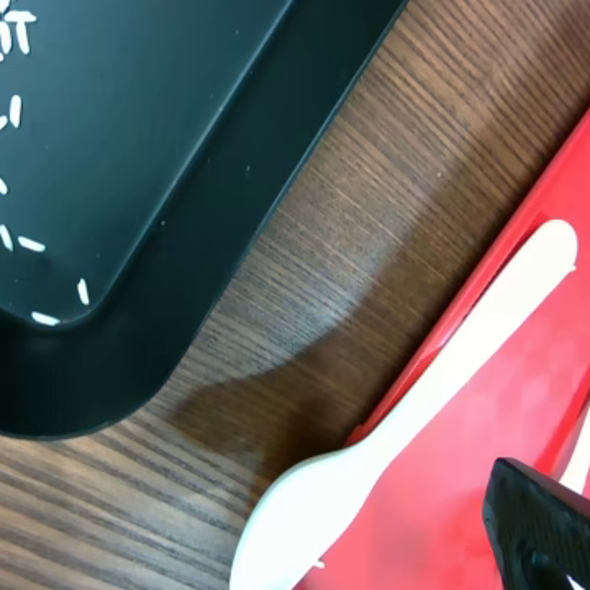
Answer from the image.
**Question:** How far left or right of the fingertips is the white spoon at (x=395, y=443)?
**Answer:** Right: 4.9 cm

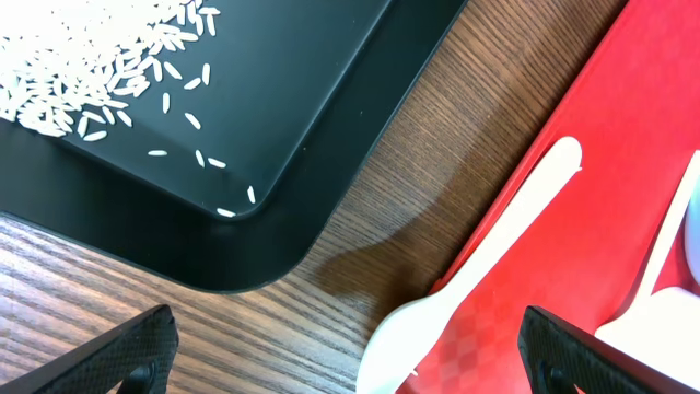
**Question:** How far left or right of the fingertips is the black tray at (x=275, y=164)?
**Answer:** Left: 2.9 cm

